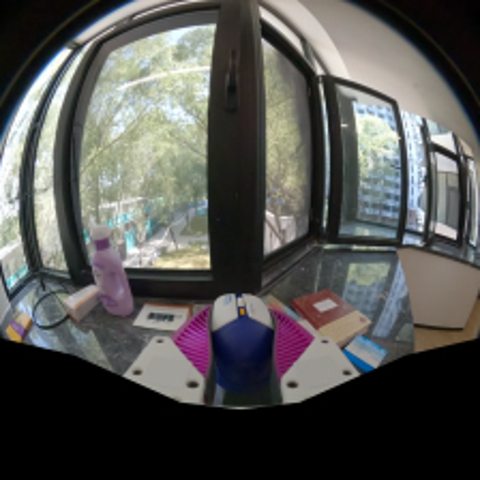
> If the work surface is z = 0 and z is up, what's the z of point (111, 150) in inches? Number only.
19.5
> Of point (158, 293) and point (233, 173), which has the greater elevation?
point (233, 173)
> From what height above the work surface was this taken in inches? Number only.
13.7
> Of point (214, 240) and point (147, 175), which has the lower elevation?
point (214, 240)
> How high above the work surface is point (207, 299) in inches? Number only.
0.0
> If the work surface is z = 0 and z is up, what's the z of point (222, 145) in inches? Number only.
17.6
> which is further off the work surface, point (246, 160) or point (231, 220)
point (246, 160)
